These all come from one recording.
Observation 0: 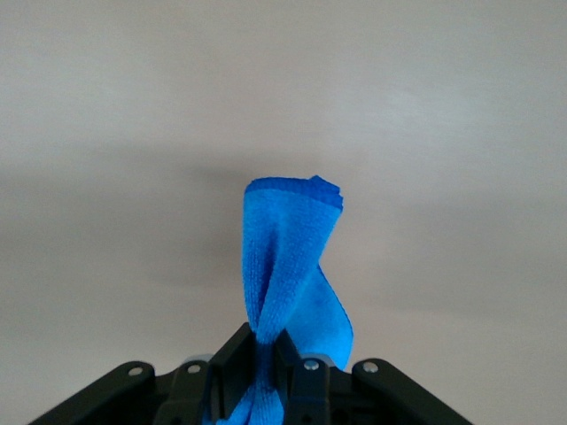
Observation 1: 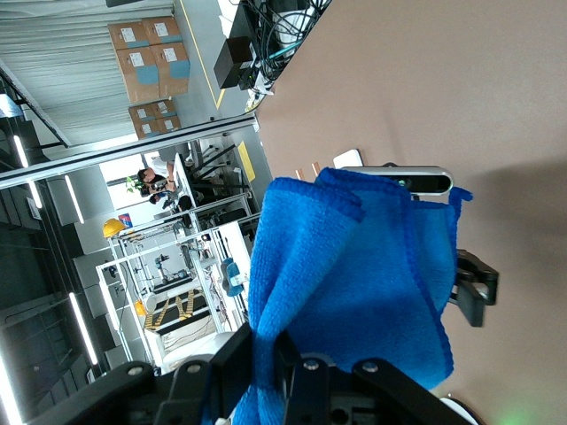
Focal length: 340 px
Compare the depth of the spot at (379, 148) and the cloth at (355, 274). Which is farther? the spot at (379, 148)
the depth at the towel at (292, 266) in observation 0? ~14.1 cm
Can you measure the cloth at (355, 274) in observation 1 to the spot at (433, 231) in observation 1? ~7.6 cm
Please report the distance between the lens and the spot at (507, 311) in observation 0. ~43.4 cm
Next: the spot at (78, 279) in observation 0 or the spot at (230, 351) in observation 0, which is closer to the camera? the spot at (230, 351) in observation 0
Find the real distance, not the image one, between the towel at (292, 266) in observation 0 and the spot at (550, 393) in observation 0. ~51.4 cm
